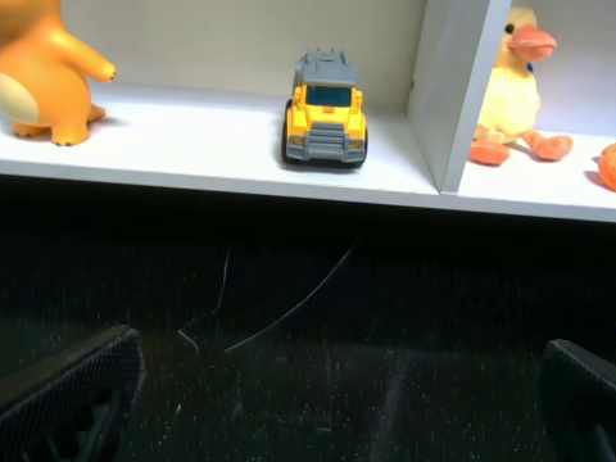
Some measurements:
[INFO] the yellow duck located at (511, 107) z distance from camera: 342 mm
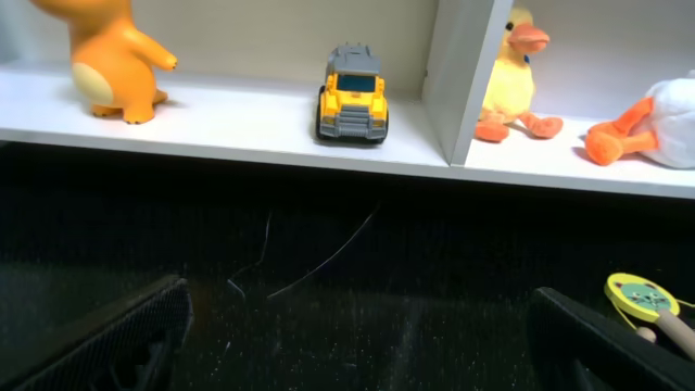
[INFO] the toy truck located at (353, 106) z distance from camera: 281 mm
